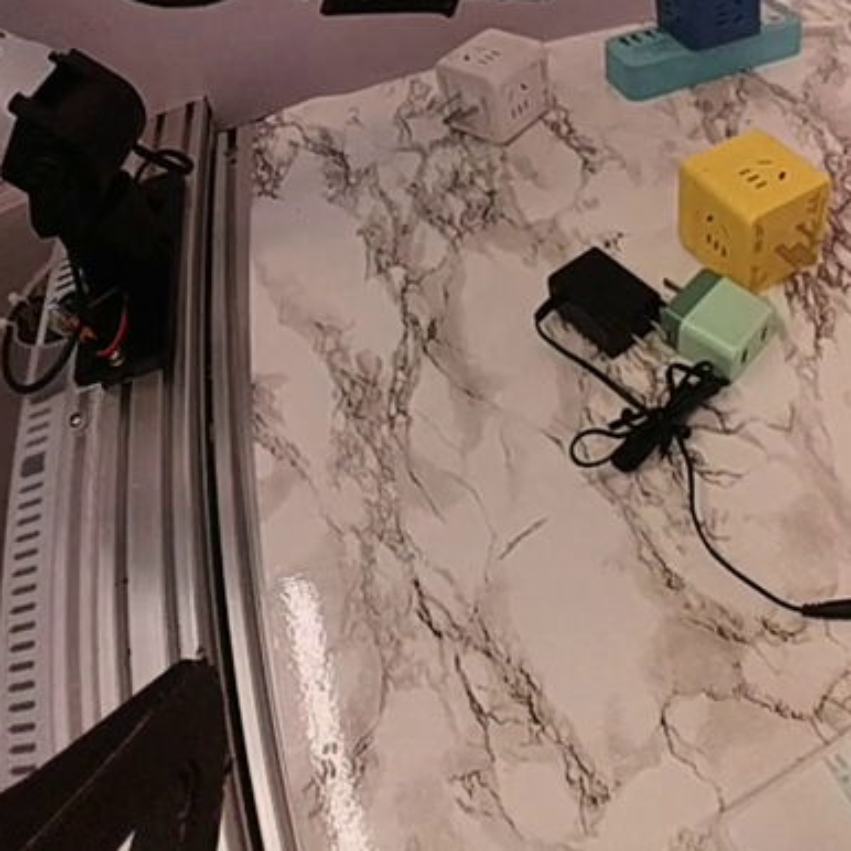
Input: Considering the gripper fingers open to 20 mm, is the black adapter near (602,298) too wide to fit between them?
Output: Yes.
Input: Is the green adapter near (719,325) slimmer than 31 mm?
Output: No.
Input: In the camera view, which way is the yellow cube near (755,203) from the black adapter near (602,298): left or right?
Output: Right.
Input: Which way does the green adapter near (719,325) need to move, left or right, to be horizontally centred in the photo?
Output: Left.
